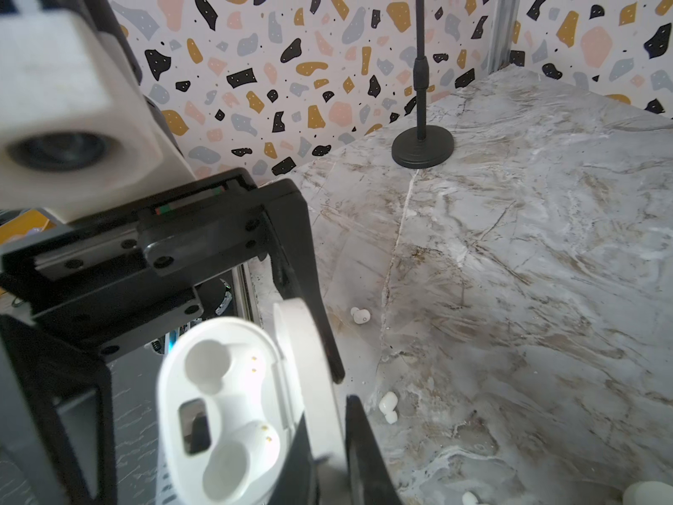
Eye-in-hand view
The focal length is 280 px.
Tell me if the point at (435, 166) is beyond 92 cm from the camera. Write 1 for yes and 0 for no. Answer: 0
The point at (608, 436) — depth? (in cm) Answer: 25.3
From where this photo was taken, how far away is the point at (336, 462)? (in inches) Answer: 2.7
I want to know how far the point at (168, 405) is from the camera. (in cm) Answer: 8.7
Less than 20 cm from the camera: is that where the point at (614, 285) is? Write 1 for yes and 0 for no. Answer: 0
